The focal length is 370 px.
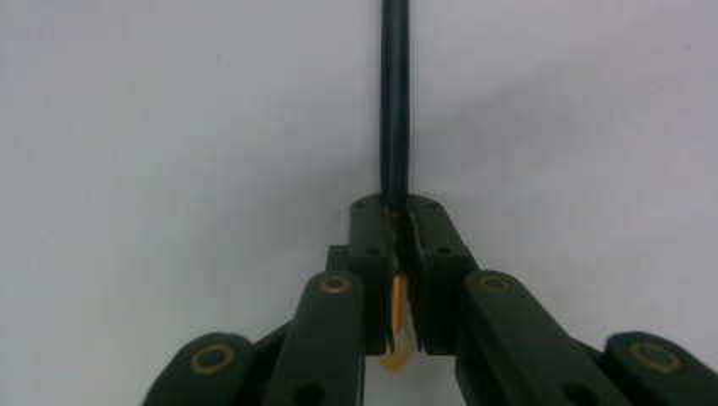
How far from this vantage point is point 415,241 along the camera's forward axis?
0.079m

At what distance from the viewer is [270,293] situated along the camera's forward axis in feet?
0.359

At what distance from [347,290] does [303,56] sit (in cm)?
6.5

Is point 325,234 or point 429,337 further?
point 325,234

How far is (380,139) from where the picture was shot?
0.339ft

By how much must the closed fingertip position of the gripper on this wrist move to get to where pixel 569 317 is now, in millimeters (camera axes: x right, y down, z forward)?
(57, 29, 2)

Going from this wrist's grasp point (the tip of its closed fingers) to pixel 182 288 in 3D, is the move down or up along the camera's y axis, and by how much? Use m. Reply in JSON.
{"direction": "down", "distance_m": 0.018}

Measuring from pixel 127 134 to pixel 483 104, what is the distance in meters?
0.099

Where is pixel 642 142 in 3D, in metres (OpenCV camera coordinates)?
(0.083, -0.018, 0.107)

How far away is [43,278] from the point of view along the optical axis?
0.106m

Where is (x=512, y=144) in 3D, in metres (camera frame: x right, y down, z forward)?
(0.044, -0.017, 0.105)

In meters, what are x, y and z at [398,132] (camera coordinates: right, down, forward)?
(0.011, -0.019, 0.100)

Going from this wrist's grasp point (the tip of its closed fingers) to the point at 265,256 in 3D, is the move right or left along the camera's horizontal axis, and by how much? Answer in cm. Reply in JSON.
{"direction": "left", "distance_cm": 3.7}

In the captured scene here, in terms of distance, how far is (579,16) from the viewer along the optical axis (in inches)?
3.95

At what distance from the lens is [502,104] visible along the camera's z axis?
10.3 cm

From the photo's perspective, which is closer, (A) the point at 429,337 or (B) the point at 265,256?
(A) the point at 429,337

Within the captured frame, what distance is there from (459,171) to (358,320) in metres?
0.061

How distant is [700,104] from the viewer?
4.16 inches

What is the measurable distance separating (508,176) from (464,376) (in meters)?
0.058

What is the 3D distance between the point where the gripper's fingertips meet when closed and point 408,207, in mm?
26

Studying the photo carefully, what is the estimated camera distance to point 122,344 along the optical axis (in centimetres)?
11.0

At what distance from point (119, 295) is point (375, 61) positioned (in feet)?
0.328

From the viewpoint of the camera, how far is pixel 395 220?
9.0 centimetres

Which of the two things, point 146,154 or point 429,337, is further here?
point 146,154

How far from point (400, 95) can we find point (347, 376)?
0.072m
